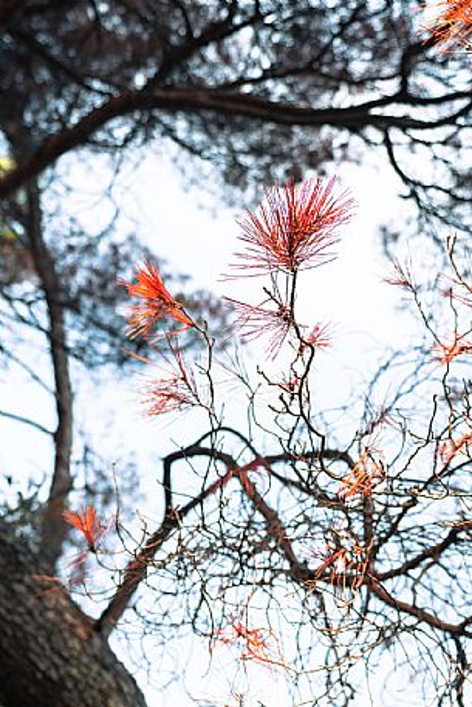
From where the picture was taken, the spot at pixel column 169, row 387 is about two hundred twenty-two centimetres away.
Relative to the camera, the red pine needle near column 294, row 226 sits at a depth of one hundred ninety-nine centimetres.
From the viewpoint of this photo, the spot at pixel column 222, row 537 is two hundred twenty-three centimetres away.
